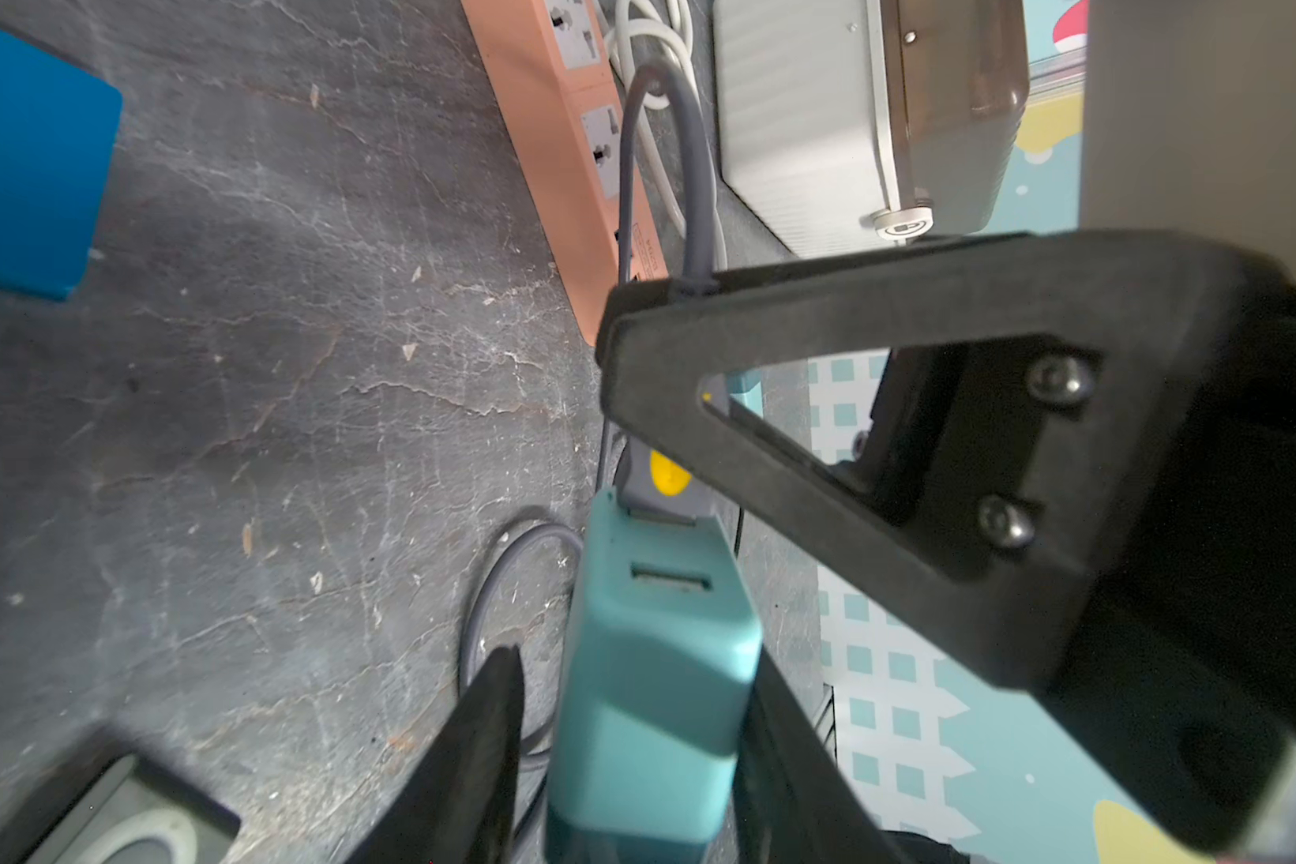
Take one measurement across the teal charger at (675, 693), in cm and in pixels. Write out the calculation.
True size: about 2.5 cm
Edge pixels: (562, 672), (746, 707)
Size in pixels = sqrt((746 - 562)^2 + (707 - 672)^2) = 187 px
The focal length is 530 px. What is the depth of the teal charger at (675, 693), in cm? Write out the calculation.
Depth = focal length * true size / size in pixels = 530 * 2.5 / 187 = 7.1 cm
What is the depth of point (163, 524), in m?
0.112
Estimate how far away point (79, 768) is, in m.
0.099
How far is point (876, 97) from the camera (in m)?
0.384
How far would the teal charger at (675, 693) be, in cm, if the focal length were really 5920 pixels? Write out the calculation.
Depth = focal length * true size / size in pixels = 5920 * 2.5 / 187 = 79.1 cm
